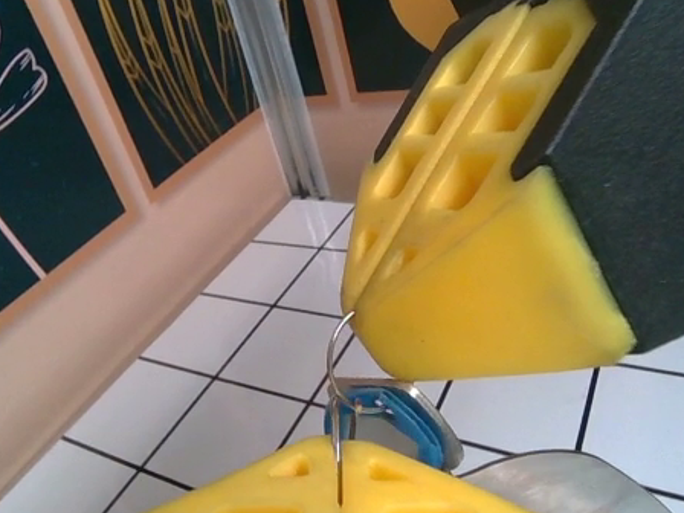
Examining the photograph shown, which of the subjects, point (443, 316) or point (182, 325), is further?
point (182, 325)

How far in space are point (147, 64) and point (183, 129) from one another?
80 millimetres

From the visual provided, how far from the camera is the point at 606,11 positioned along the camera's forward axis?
85 mm

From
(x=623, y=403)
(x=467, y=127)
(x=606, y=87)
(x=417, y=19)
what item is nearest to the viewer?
(x=606, y=87)

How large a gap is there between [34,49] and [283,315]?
1.050ft

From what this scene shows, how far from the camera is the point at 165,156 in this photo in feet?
2.094

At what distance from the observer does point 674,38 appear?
0.272 ft

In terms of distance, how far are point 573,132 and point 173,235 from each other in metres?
0.616

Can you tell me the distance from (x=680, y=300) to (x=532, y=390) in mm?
378

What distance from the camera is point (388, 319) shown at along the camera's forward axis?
0.097 meters

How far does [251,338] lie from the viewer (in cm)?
57.0

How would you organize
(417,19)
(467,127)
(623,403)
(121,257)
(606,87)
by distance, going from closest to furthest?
(606,87), (467,127), (623,403), (121,257), (417,19)

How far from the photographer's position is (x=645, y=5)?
3.16 inches

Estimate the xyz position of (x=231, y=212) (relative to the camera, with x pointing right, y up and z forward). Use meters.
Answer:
(-0.136, 0.053, 0.739)

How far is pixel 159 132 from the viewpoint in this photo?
24.69 inches

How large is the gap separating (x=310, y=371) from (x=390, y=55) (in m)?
0.385

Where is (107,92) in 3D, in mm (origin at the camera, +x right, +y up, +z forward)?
(-223, 156, 565)

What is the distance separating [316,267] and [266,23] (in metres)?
0.308

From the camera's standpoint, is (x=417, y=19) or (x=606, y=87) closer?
(x=606, y=87)

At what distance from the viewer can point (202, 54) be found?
0.671 m

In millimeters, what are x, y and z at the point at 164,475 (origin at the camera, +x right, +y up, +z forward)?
(-136, -167, 458)

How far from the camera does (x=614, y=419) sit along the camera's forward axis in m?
0.412

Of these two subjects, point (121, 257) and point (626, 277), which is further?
point (121, 257)
